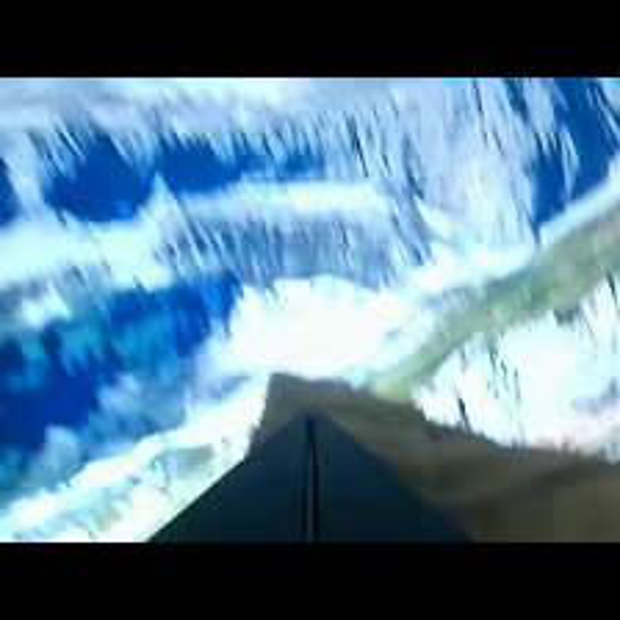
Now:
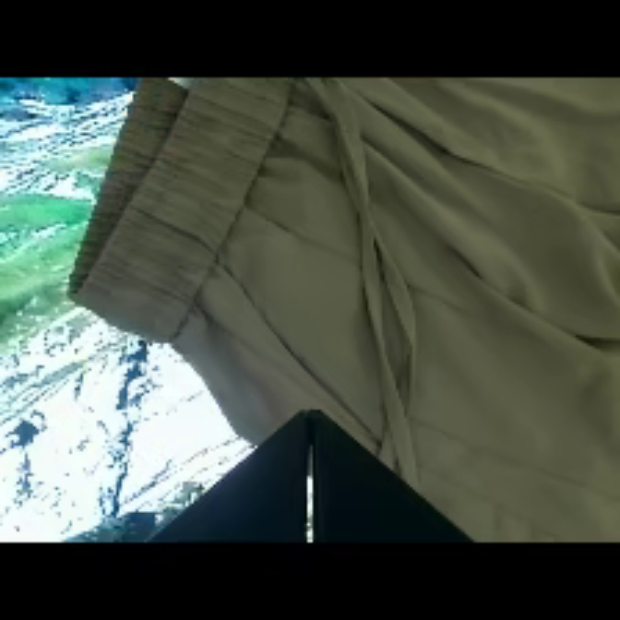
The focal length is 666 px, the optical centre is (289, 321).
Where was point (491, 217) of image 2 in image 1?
out of view
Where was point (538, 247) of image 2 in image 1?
out of view
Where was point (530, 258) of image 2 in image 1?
out of view
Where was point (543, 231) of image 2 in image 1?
out of view
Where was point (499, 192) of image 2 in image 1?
out of view
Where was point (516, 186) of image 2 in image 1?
out of view
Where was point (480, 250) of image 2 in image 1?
out of view
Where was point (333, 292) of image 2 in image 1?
out of view
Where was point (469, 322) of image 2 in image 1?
out of view
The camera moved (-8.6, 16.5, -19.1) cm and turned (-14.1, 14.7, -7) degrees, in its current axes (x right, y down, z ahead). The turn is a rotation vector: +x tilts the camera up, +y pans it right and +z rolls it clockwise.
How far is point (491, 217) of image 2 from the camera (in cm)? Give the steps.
Same point in image 1: out of view, so can't triangulate
Depth by eye ≈ 40.9 cm
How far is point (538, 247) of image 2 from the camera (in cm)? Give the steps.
Same point in image 1: out of view, so can't triangulate
Depth by eye ≈ 41.4 cm
